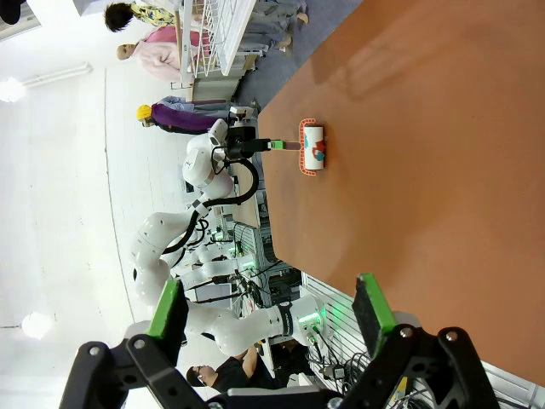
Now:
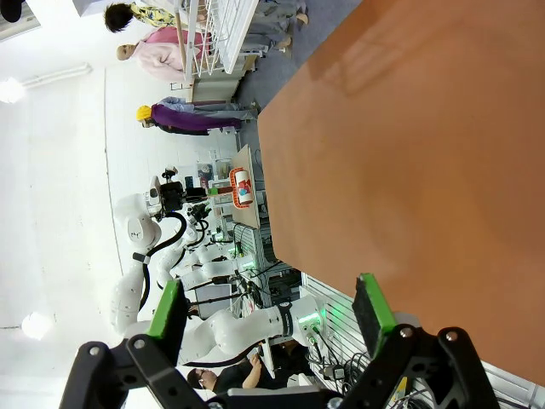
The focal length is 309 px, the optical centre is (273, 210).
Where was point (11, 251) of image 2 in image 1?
[11, 251]
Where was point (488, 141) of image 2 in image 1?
[488, 142]
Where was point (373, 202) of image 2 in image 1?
[373, 202]
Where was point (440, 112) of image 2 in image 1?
[441, 113]
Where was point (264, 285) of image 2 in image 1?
[264, 285]
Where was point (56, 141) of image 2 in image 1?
[56, 140]
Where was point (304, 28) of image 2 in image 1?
[304, 28]
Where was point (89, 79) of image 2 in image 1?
[89, 79]
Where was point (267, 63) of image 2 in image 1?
[267, 63]
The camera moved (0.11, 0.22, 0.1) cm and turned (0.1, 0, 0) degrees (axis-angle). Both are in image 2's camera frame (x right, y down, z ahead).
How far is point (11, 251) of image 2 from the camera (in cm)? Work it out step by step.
Match in image 1: (11, 251)
Lens distortion: too large to triangulate
Depth by eye ≈ 266.5 cm
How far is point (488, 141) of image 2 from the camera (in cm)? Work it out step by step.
Match in image 1: (488, 142)
Lens distortion: too large to triangulate
Depth by eye ≈ 31.1 cm
